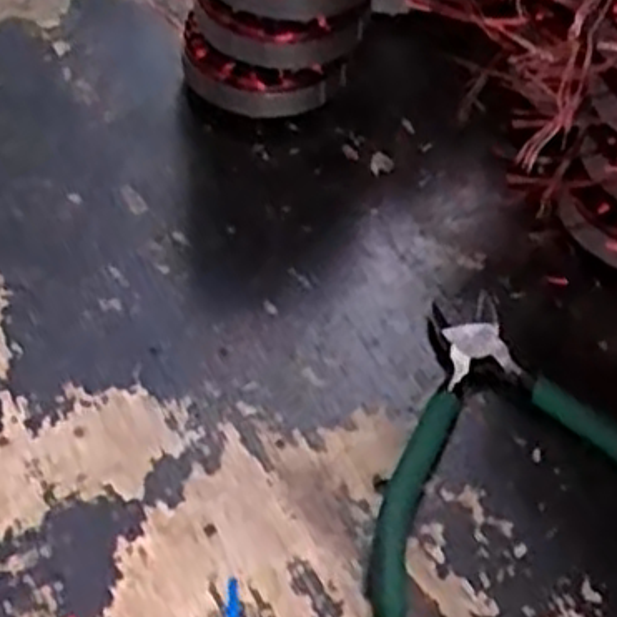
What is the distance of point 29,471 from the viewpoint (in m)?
0.401

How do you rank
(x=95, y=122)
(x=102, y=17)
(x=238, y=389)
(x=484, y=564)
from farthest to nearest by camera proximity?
1. (x=102, y=17)
2. (x=95, y=122)
3. (x=238, y=389)
4. (x=484, y=564)

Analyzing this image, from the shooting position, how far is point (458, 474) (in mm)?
404

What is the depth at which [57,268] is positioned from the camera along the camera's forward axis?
1.565ft

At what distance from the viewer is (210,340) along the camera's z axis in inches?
17.66

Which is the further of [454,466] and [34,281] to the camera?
[34,281]

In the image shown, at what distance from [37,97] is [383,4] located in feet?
0.659

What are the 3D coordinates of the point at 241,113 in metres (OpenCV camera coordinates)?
(-0.034, -0.099, 0.531)

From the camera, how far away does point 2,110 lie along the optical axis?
0.538 meters

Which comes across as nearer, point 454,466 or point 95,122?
point 454,466

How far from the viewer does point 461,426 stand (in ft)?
1.370

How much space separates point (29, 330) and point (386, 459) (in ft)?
0.529

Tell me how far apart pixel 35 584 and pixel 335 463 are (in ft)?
0.378

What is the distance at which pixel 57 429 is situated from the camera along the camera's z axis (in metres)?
0.415

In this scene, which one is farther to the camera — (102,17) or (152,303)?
(102,17)

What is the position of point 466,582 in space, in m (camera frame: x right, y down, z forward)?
(0.056, 0.097, 0.376)

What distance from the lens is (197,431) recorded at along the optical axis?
1.368 feet

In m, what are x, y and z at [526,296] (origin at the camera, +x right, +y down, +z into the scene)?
(0.097, -0.005, 0.462)

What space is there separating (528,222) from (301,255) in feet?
0.360

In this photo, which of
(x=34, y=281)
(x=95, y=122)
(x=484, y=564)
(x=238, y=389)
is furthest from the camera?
(x=95, y=122)

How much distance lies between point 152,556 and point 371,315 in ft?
0.459

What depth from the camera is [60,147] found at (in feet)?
1.705

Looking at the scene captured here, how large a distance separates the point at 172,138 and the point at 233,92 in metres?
0.039
